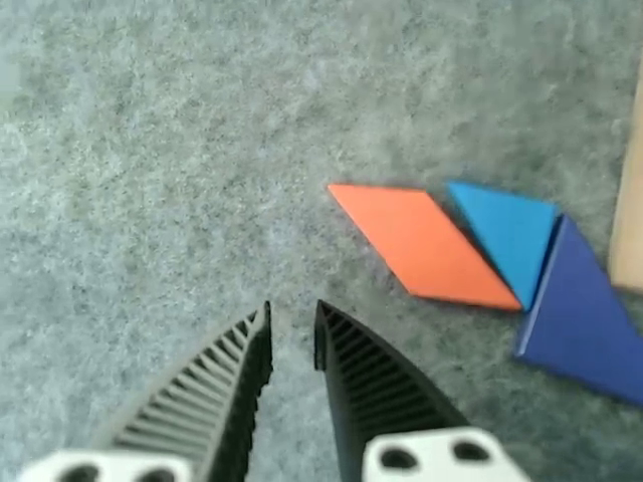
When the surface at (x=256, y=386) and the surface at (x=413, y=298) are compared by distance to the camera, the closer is the surface at (x=256, y=386).
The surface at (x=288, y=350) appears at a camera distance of 15.7 cm.
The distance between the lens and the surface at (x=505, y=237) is 14.3 cm.
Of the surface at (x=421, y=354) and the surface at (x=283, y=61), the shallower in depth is the surface at (x=421, y=354).
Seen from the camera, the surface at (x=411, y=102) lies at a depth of 16.4 cm.
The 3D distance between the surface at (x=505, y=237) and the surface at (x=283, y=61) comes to 10.6 cm.
